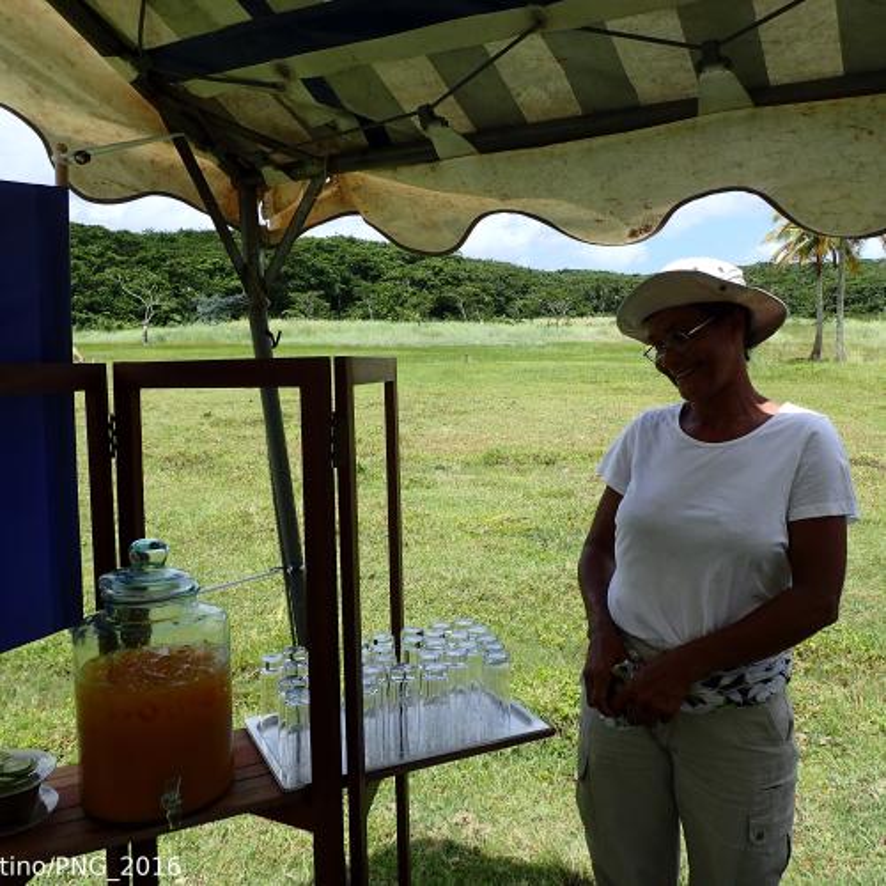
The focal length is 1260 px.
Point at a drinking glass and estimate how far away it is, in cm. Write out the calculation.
Position in the image: (295, 732)
Edge pixels: (295, 677), (295, 785)
Span in the image = 785 - 677 = 108 px
True span ≈ 16.5 cm
Depth = focal length × true span / span in the image = 1260 × 16.5 / 108 = 192.5 cm
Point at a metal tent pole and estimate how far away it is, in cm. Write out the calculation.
Position in the image: (264, 351)
Edge pixels: (240, 181), (303, 642)
Span in the image = √((303 - 240)² + (642 - 181)²) = 465 px
True span ≈ 107.6 cm
Depth = focal length × true span / span in the image = 1260 × 107.6 / 465 = 291.6 cm
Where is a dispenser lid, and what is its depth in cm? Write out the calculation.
Position in the image: (146, 578)
Edge pixels: (100, 585), (186, 573)
Span in the image = √((186 - 100)² + (585 - 573)²) = 87 px
True span ≈ 12.1 cm
Depth = focal length × true span / span in the image = 1260 × 12.1 / 87 = 175.2 cm
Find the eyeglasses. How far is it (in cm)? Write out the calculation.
Position in the image: (674, 342)
Edge pixels: (645, 357), (715, 319)
Span in the image = √((715 - 645)² + (357 - 319)²) = 80 px
True span ≈ 13.2 cm
Depth = focal length × true span / span in the image = 1260 × 13.2 / 80 = 207.9 cm
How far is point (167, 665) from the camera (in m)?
1.76
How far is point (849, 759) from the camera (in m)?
3.71
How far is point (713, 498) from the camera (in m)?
2.08
